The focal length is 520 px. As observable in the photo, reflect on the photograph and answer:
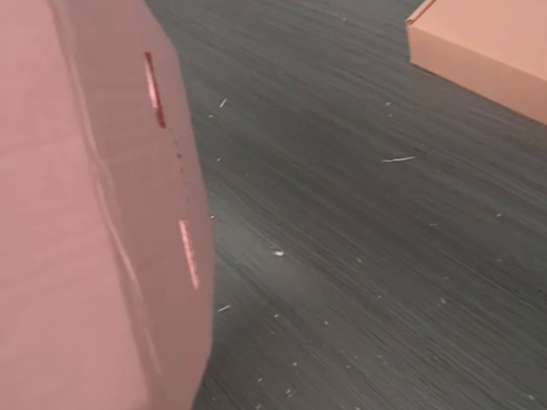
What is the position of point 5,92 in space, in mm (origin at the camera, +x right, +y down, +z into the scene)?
(-52, -20, 95)

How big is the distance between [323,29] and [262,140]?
137 millimetres

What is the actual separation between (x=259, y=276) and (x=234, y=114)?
16.9cm

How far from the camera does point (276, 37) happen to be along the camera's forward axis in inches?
21.38

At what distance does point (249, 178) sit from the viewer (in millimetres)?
457

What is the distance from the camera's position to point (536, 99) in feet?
1.263

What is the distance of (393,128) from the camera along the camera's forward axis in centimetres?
43.7

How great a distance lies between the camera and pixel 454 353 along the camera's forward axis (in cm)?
33.5

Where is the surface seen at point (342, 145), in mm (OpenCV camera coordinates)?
(55, -48, 443)

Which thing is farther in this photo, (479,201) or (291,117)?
(291,117)

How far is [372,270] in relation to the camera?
37.9 centimetres

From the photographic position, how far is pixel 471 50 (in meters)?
0.400

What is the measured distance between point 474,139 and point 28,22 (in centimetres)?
36.9

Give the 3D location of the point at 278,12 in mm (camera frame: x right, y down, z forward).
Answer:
(2, -198, 562)

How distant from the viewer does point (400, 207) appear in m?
0.397

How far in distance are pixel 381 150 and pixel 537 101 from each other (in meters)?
0.113

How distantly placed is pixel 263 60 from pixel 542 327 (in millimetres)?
335

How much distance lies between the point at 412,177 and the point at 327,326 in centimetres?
12.6

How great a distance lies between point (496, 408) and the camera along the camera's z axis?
0.314 metres
